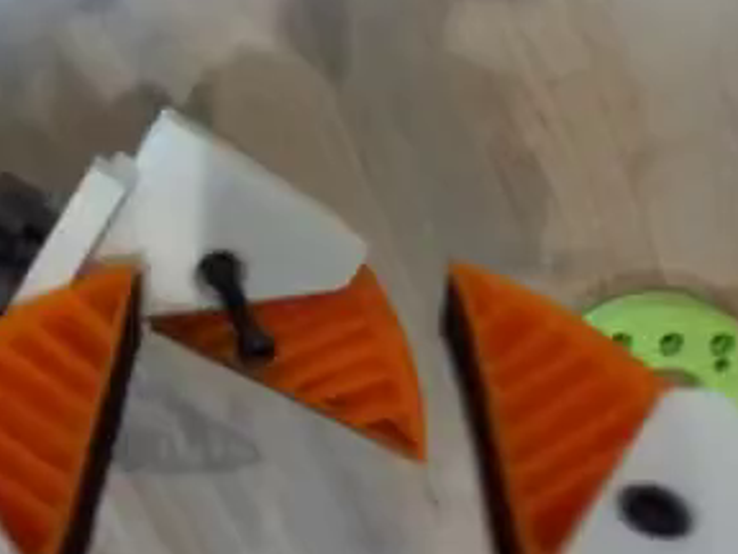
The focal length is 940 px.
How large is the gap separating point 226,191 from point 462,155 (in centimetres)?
18.3

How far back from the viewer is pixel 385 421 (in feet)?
0.741

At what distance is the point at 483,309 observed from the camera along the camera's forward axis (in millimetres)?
166

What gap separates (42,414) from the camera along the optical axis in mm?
133

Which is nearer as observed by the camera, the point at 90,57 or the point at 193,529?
the point at 90,57

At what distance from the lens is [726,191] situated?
375 millimetres

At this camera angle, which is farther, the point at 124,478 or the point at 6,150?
the point at 124,478

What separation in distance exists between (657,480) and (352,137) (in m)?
0.252

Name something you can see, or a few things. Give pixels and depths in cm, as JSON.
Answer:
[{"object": "black screw", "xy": [234, 306], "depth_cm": 20.0}]

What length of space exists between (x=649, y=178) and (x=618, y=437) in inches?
9.98

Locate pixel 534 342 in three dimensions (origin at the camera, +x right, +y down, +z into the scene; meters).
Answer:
(0.026, 0.011, 0.156)

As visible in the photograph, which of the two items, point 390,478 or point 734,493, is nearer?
point 734,493

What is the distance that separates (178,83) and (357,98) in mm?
68

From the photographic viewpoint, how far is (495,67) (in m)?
0.353

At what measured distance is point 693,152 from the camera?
36.8cm

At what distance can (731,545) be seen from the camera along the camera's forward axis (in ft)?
0.377

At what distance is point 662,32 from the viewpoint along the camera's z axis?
13.87 inches

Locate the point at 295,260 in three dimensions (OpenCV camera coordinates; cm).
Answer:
(-1.6, -0.4, 20.3)
